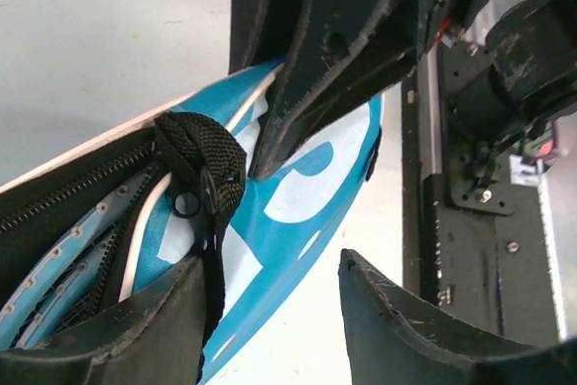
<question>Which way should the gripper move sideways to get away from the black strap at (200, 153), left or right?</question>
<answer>Right.</answer>
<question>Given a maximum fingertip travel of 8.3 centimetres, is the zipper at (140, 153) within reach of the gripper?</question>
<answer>Yes.</answer>
